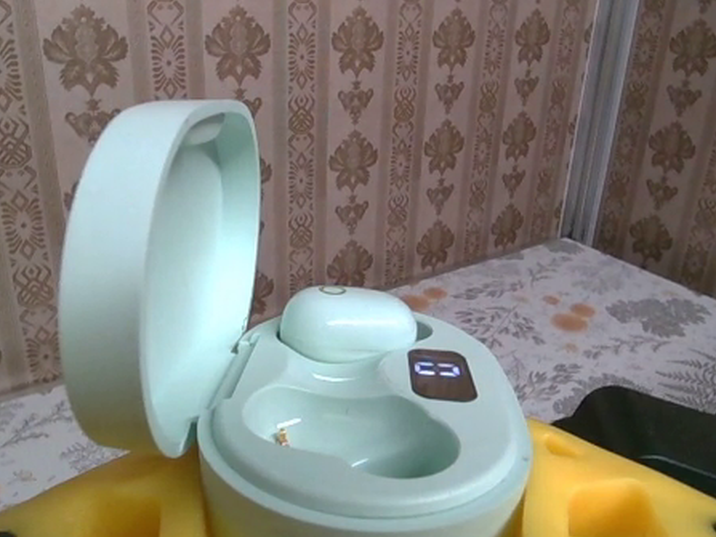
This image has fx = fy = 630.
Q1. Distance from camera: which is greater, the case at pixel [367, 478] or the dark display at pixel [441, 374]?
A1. dark display

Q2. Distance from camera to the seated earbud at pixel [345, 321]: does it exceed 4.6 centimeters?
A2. Yep

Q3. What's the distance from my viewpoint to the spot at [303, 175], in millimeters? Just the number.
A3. 696

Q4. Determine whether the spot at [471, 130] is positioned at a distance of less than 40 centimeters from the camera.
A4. Nope

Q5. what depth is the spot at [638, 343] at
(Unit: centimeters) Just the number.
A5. 69.3

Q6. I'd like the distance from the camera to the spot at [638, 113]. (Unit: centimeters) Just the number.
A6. 88.9

